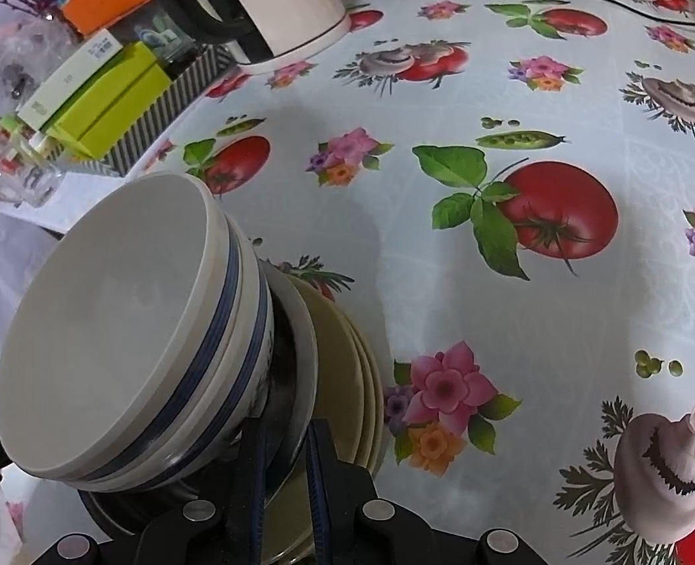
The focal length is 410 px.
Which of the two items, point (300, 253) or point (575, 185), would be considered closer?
point (575, 185)

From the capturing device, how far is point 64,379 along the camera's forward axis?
0.128 meters

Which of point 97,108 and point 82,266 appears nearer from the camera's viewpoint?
point 82,266

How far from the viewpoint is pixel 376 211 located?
0.234 metres

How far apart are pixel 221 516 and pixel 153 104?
0.472 metres

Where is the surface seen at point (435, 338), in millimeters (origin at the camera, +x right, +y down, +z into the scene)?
(41, 25, 181)

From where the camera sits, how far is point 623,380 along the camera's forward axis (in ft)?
0.458

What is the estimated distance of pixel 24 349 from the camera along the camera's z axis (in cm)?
12.8

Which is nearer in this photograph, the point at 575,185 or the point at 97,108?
the point at 575,185

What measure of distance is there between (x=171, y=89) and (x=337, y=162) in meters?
0.295

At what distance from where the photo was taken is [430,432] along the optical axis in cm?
15.9

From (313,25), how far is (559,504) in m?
0.439

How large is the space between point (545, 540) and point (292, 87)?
38.9cm

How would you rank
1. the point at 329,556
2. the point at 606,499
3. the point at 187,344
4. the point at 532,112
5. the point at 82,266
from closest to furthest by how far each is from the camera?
the point at 329,556
the point at 187,344
the point at 606,499
the point at 82,266
the point at 532,112

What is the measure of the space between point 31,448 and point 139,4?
569 mm

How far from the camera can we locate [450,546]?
2.64 inches

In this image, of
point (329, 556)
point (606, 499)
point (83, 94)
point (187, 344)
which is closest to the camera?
point (329, 556)

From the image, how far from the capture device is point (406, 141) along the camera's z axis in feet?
0.843

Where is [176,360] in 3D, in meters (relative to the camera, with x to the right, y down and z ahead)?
(-0.041, 0.018, 0.090)

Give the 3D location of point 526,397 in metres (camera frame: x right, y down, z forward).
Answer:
(0.076, 0.045, 0.153)

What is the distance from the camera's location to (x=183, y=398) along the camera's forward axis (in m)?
0.094

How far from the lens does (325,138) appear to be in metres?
0.290

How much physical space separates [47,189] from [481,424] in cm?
69.1
